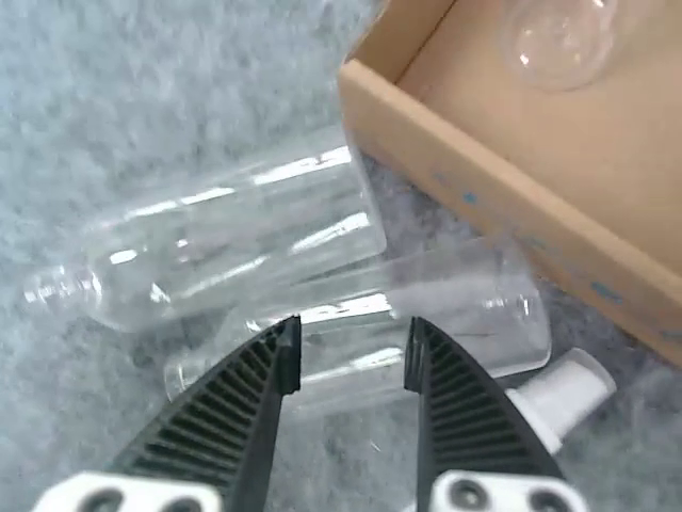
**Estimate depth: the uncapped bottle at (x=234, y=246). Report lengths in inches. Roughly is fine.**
about 7 inches

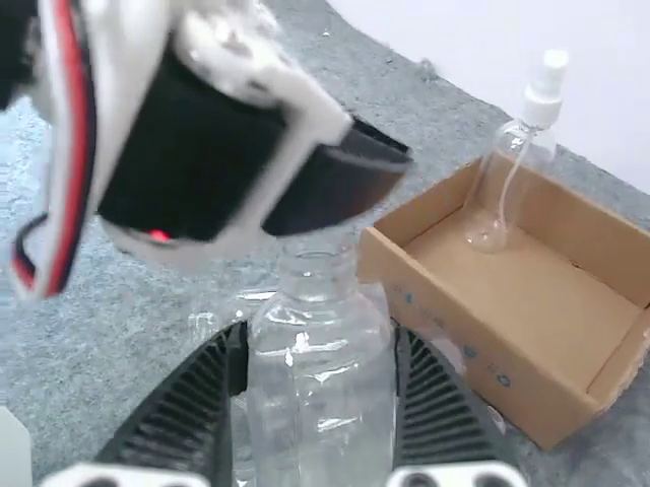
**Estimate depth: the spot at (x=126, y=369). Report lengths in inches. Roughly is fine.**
about 10 inches

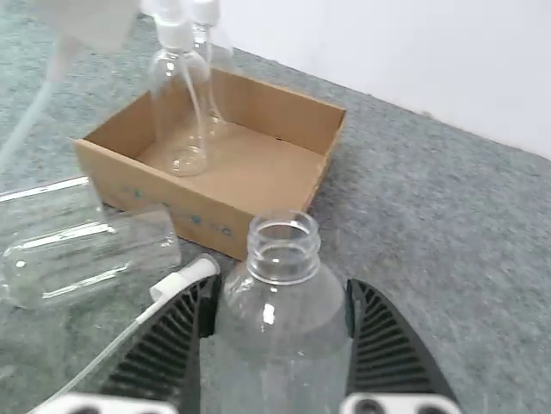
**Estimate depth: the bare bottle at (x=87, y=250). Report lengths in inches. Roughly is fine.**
about 10 inches

